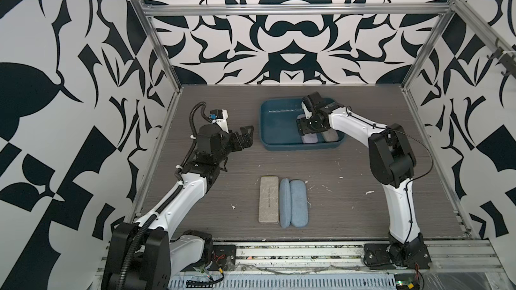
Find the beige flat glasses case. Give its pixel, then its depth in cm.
(268, 199), 83.9 cm
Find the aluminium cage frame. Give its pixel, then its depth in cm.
(338, 6), 97.3 cm
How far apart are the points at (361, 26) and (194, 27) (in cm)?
70.6
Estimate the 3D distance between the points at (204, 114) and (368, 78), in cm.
88.7
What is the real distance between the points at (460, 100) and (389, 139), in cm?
50.7
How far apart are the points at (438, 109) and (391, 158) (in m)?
0.619
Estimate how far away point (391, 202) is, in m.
0.629
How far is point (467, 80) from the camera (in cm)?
88.1
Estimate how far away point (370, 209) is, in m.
0.859
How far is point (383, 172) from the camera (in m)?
0.573
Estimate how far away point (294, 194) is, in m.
0.849
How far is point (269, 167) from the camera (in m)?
0.954
